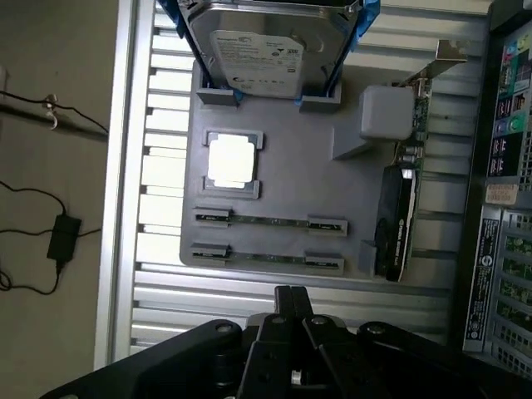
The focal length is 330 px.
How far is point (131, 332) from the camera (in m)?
0.341
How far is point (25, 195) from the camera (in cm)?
124.4
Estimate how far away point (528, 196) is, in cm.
25.5
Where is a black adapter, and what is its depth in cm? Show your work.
Position in the image: (65, 232)
Edge pixels: (57, 263), (69, 216)
Size in the image = sqrt((69 - 57)**2 + (263 - 216)**2) = 49 px
Physical size ~ 18.7 cm
Depth = focal length * physical size / size in the image = 330 * 18.7 / 49 = 125.9 cm
